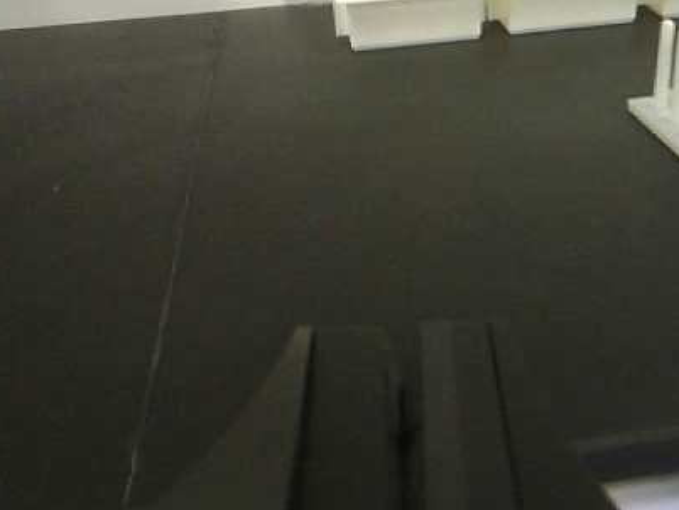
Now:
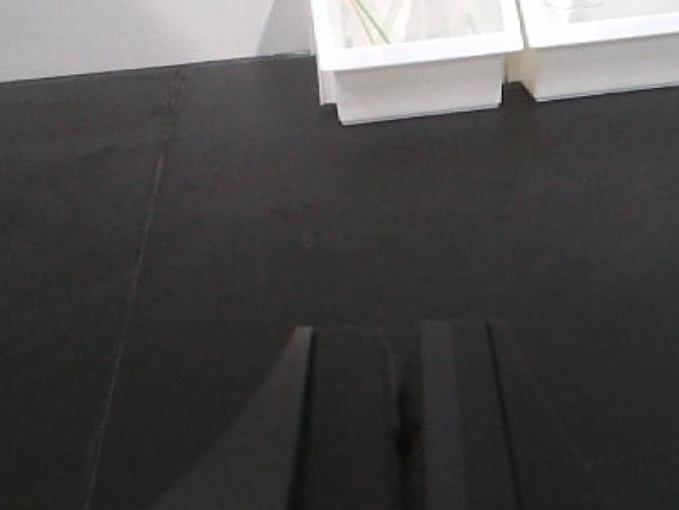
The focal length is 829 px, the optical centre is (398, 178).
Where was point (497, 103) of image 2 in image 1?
[477, 35]
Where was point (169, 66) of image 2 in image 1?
[213, 12]
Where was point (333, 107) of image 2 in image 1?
[347, 38]
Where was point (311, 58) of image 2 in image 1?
[329, 4]
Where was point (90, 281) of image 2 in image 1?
[164, 144]
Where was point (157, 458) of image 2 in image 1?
[222, 231]
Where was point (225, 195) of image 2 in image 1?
[262, 94]
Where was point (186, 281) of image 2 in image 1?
[235, 143]
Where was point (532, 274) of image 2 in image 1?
[488, 138]
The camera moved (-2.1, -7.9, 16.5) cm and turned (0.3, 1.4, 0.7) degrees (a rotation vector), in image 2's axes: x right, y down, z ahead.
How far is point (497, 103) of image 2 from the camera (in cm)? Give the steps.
Same point in image 1: (477, 35)
Lens distortion: small
Corrected for the turn = (477, 35) rotated by (-0.3, -1.4, -0.7) degrees = (455, 39)
Disparity in y = 39 − 103 = -64 px
Pixels from centre = 39 − 178 = -139 px
Depth = (focal length × move down − pixels from centre × move ahead) ÷ disparity = (829 × (-7.9) − (-139) × 16.5) ÷ (-64) = (-6549.1 − (-2293.5)) ÷ (-64) = -4255.6 ÷ (-64) = 66.5 cm
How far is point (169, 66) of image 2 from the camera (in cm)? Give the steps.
Same point in image 1: (213, 12)
Lens distortion: small
Corrected for the turn = (213, 12) rotated by (-0.3, -1.4, -0.7) degrees = (190, 18)
Disparity in y = 18 − 66 = -48 px
Pixels from centre = 18 − 178 = -160 px
Depth = (focal length × move down − pixels from centre × move ahead) ÷ disparity = (829 × (-7.9) − (-160) × 16.5) ÷ (-48) = (-6549.1 − (-2640)) ÷ (-48) = -3909.1 ÷ (-48) = 81.4 cm
